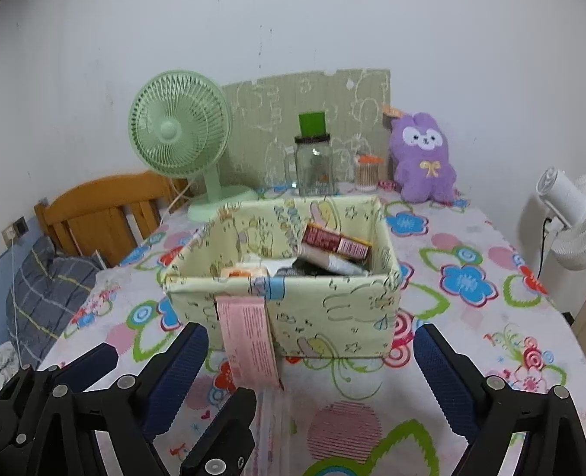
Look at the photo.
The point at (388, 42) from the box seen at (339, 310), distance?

about 61.2 cm

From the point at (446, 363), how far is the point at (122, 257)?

about 107.9 cm

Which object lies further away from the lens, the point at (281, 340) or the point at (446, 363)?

the point at (281, 340)

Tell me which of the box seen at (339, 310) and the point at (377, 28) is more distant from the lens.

the point at (377, 28)

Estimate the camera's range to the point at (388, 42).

about 46.9 cm

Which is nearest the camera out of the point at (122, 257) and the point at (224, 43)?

the point at (224, 43)

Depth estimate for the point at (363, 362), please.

about 22.0 cm

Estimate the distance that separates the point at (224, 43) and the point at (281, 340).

about 67.1 cm

